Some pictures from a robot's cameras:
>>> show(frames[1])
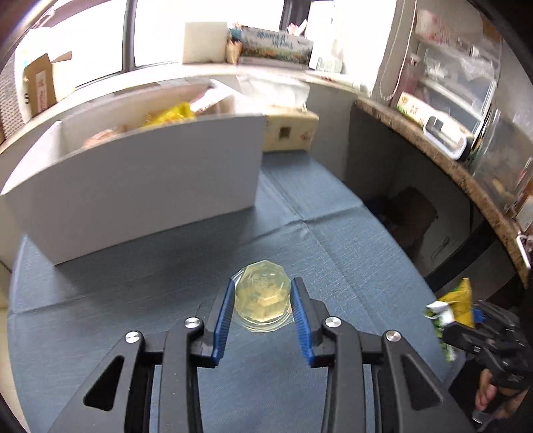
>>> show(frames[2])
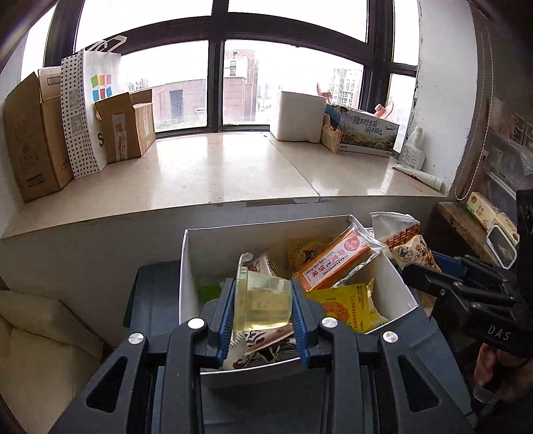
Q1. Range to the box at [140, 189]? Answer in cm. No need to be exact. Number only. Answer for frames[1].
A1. 16

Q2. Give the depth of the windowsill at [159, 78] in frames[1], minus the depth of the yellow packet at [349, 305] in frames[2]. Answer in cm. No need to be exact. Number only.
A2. 4

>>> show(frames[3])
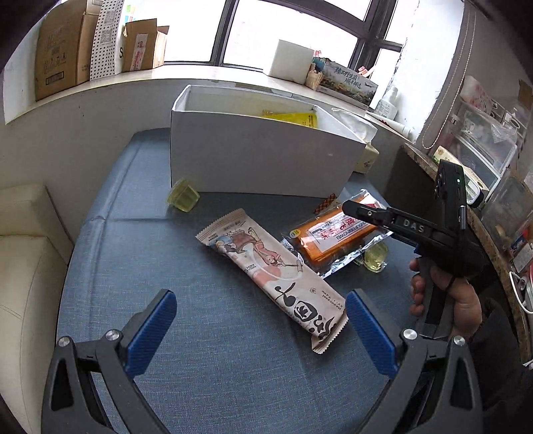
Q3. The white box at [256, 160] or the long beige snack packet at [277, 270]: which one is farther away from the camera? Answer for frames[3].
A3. white box

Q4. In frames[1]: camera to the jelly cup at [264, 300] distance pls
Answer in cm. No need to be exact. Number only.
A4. 12

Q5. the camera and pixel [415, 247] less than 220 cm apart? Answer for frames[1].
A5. Yes

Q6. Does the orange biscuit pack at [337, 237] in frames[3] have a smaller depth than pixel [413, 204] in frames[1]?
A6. Yes

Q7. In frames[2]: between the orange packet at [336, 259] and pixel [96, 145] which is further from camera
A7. pixel [96, 145]

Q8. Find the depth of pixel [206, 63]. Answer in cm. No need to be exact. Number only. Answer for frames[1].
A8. 49

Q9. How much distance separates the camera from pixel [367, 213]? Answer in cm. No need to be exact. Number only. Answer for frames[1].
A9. 28

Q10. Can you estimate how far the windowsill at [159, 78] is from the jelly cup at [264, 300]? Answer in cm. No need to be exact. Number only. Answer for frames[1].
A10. 43

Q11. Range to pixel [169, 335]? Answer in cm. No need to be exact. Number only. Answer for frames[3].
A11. 15

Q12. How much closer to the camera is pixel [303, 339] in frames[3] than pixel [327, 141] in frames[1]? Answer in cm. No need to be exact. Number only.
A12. 39

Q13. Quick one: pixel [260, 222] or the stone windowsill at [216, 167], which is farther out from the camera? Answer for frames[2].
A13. stone windowsill at [216, 167]

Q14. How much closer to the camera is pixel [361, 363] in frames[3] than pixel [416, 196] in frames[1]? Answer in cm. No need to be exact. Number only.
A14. 77

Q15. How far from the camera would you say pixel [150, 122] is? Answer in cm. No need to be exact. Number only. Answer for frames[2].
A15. 59

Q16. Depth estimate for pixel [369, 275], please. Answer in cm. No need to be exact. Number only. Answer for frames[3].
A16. 26

